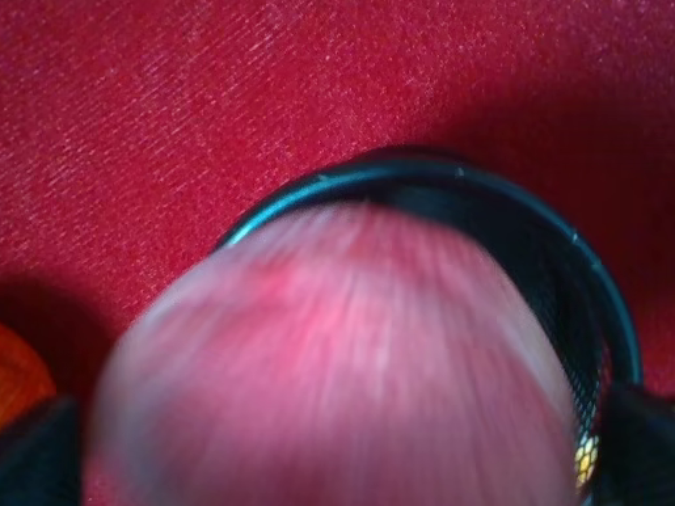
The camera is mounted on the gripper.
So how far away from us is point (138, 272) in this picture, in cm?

26.2 centimeters

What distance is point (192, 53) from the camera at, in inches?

9.6 inches

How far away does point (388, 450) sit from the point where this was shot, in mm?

109 millimeters

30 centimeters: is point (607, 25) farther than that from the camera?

no

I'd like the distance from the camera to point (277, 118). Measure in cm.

24.6 centimeters

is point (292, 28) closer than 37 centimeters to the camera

yes

